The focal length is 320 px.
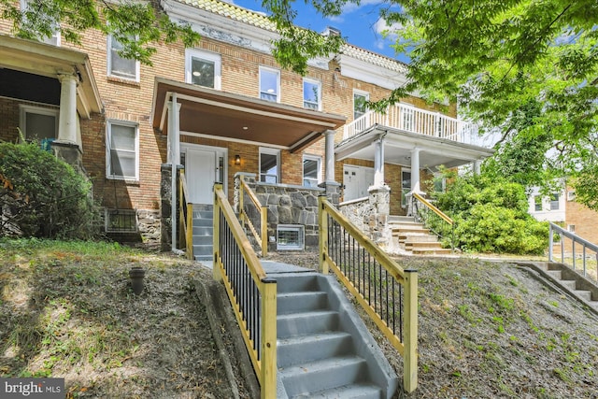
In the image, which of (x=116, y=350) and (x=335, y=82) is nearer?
(x=116, y=350)

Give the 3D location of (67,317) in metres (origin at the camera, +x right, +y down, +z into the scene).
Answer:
(-1.98, 1.01, 2.73)

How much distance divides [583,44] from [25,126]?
54.1 feet

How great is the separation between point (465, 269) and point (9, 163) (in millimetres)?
7625

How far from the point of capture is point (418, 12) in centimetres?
457

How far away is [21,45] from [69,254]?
431 cm

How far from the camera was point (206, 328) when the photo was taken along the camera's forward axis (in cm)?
298

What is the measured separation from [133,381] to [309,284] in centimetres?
206

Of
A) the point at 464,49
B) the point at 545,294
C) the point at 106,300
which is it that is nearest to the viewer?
the point at 106,300

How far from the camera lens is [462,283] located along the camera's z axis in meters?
5.14

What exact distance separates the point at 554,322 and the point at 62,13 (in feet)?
30.9

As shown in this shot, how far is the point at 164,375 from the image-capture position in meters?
2.44

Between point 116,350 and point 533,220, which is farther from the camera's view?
point 533,220

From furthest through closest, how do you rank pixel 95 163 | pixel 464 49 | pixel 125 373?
pixel 95 163
pixel 464 49
pixel 125 373

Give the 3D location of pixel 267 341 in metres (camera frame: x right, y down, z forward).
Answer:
(-0.23, 1.02, 2.30)

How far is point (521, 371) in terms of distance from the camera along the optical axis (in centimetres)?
346

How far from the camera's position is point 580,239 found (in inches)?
262

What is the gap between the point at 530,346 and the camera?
13.1 feet

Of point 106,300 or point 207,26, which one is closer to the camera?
point 106,300

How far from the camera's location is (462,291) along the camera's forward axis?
4.92m

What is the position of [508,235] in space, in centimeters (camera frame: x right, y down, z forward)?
(631, 110, 961)

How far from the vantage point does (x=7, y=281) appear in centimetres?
302

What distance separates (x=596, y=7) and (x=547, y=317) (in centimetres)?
421
